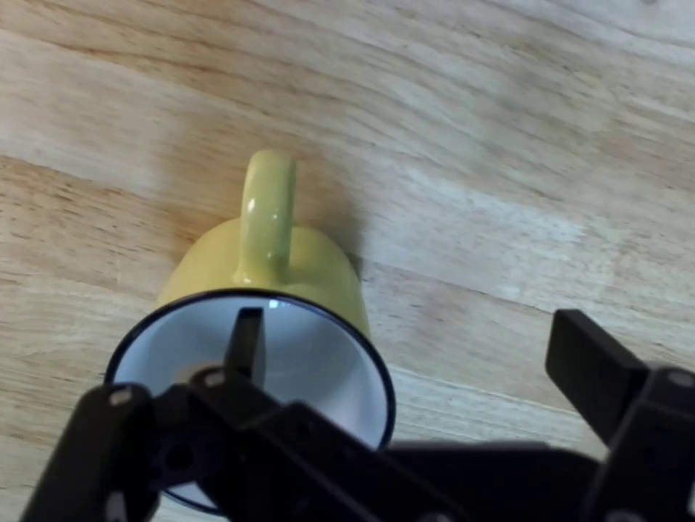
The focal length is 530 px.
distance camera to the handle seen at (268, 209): 6.4 in
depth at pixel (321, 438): 3.5 in
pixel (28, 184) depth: 8.8 in
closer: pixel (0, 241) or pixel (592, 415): Pixel (592, 415)
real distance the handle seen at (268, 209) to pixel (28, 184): 5.1 in
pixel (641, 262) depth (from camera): 10.0 in
